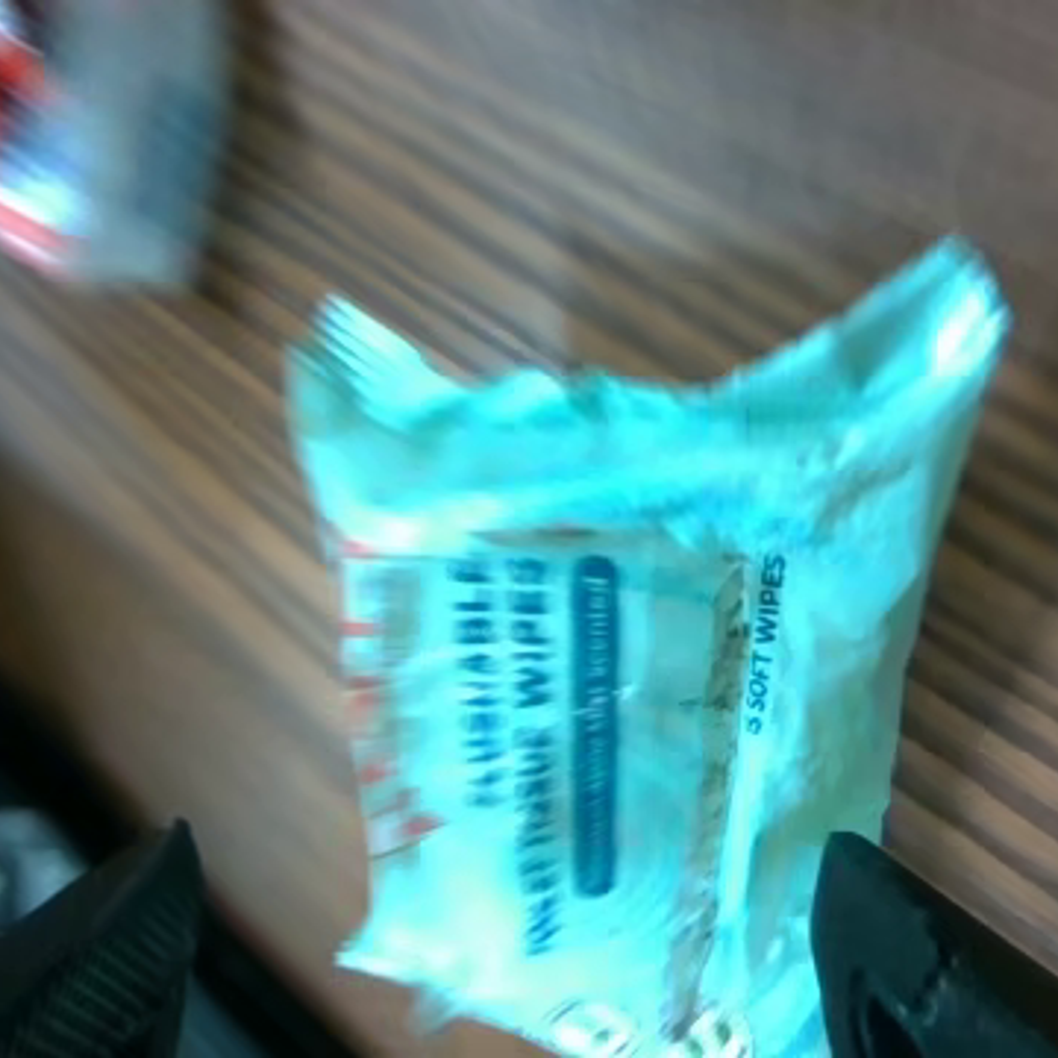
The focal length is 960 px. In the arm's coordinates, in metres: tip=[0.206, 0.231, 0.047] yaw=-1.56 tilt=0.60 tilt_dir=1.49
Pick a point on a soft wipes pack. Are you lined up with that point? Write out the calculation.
Soft wipes pack: pixel (601, 677)
Spot straight below the gripper: (605, 772)
Offset right in the image: about -0.001 m
Offset up in the image: about 0.013 m
Image right, in the arm's axes = (cos(yaw), sin(yaw)) = (cos(-1.56), sin(-1.56)) = (0.011, -1.000)
Image up, in the arm's axes = (-sin(yaw), cos(yaw)) = (1.000, 0.011)
Move = offset right * image right + offset up * image up = -0.001 * (0.011, -1.000) + 0.013 * (1.000, 0.011) = (0.013, 0.001) m
Target = tip + move = (0.206, 0.231) + (0.013, 0.001) = (0.219, 0.232) m
Length of the move = sqrt(0.013^2 + 0.001^2) = 0.013 m
Lined up (within 0.02 m)? 0.013 < 0.02, so yes
